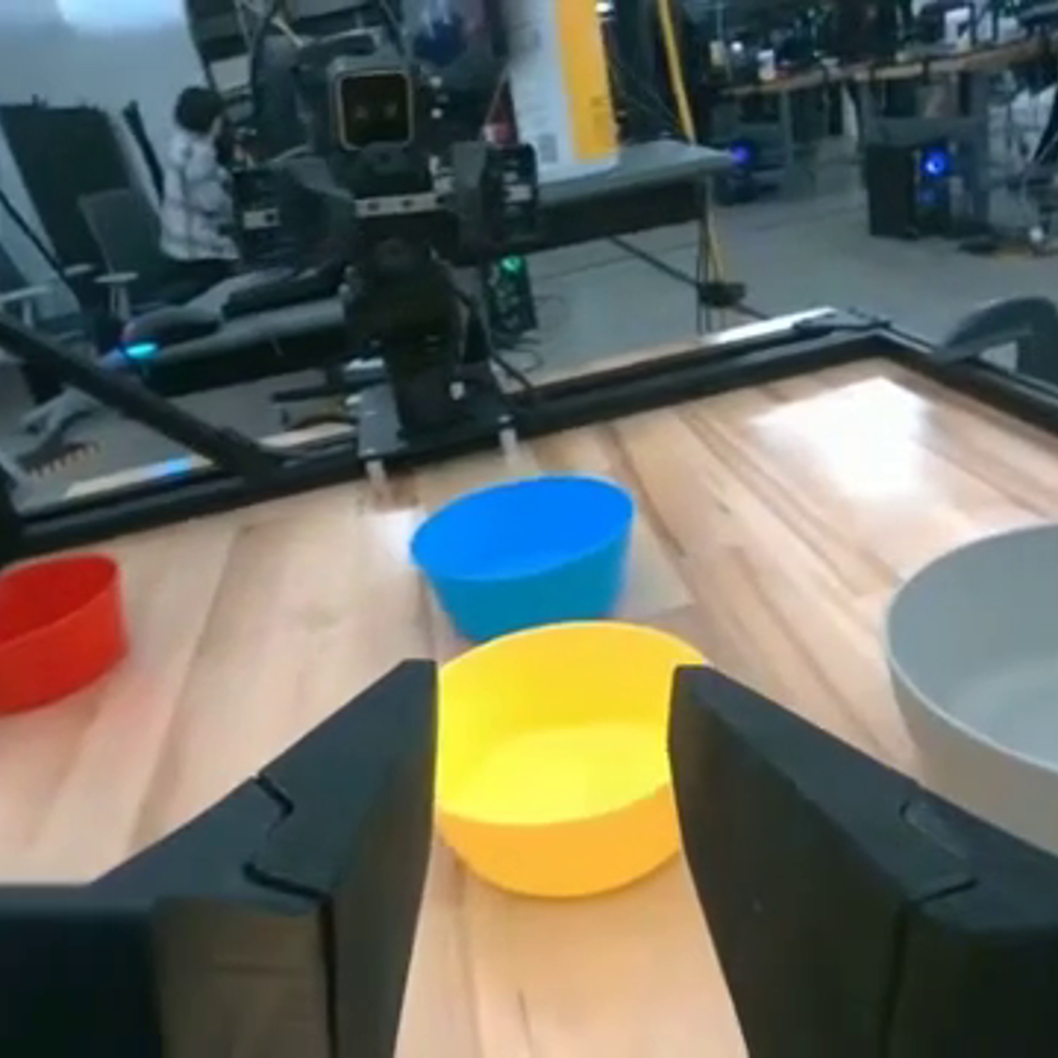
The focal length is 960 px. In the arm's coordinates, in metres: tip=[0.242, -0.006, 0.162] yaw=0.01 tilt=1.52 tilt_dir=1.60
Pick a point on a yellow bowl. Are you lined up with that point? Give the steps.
Yellow bowl: at (559, 747)
Where the gripper would land if lowered vertically: below the picture
Error right in the picture ≈ -0.018 m
Error up in the picture ≈ 0.230 m
Picture right, in the arm's axes = (cos(yaw), sin(yaw)) = (cos(0.01), sin(0.01)) = (1.000, 0.010)
Picture up, in the arm's axes = (-sin(yaw), cos(yaw)) = (-0.010, 1.000)
Move = error right × picture right + error up × picture up = -0.018 × (1.000, 0.010) + 0.230 × (-0.010, 1.000) = (-0.020, 0.230) m
New position = tip + move = (0.242, -0.006) + (-0.020, 0.230) = (0.222, 0.224) m
Distance to move = √((-0.020)² + 0.230²) = 0.231 m
Lined up (within 0.02 m)? 0.231 ≥ 0.02, so no
